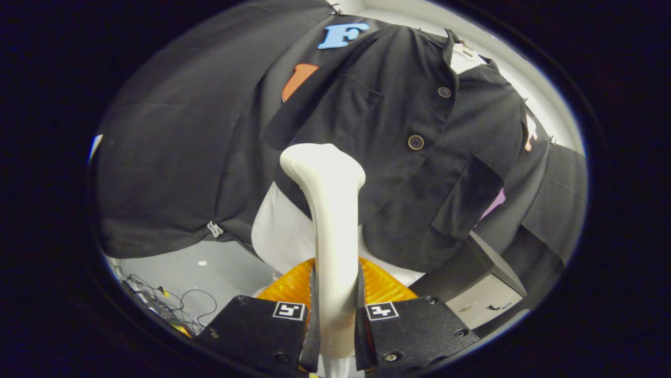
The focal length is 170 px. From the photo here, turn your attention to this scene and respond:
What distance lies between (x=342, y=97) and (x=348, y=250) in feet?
0.716

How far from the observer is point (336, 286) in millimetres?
104

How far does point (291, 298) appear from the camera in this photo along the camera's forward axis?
0.261 ft

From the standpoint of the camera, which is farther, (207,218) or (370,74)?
(207,218)

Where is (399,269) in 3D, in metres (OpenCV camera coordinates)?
(0.103, 0.146, 0.260)

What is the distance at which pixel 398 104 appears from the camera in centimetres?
20.0

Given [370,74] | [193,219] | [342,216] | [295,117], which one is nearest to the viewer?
[342,216]

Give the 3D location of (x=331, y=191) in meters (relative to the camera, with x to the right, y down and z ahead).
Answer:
(-0.007, -0.004, 0.137)

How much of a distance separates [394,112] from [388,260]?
10.12 inches

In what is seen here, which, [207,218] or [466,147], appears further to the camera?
[207,218]

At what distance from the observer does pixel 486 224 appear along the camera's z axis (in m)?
0.692

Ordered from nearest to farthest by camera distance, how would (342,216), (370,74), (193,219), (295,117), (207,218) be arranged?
(342,216)
(370,74)
(295,117)
(193,219)
(207,218)

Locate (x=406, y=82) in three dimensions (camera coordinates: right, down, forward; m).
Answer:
(0.099, -0.196, 0.188)

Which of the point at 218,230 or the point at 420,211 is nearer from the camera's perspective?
the point at 420,211

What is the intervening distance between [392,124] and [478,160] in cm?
15.2

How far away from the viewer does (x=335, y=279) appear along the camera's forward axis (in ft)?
0.350

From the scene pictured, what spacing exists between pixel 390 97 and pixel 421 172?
0.424 ft

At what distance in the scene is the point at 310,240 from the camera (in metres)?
0.270

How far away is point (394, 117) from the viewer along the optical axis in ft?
0.671

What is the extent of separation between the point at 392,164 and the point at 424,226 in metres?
0.115

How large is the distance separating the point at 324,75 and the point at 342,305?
1.093 ft

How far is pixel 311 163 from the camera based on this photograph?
146mm

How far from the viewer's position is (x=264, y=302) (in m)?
0.064
